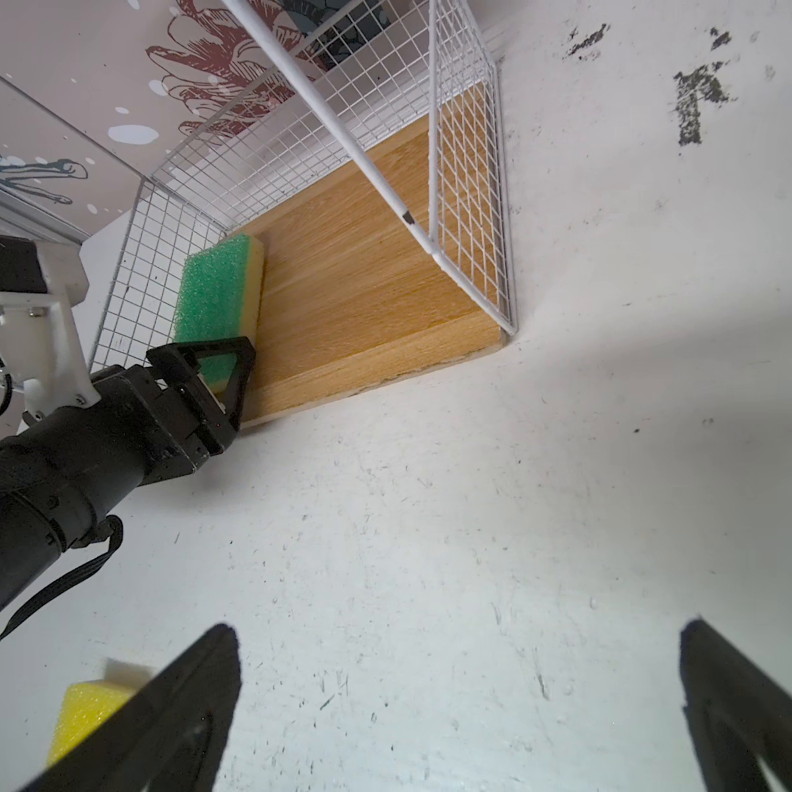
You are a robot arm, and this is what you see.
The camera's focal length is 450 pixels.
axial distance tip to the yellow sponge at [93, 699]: 120 mm
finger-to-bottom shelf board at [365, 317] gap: 220 mm
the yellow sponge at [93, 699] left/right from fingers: 245 mm left
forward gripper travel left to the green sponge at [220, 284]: 288 mm
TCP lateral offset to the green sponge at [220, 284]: 184 mm left
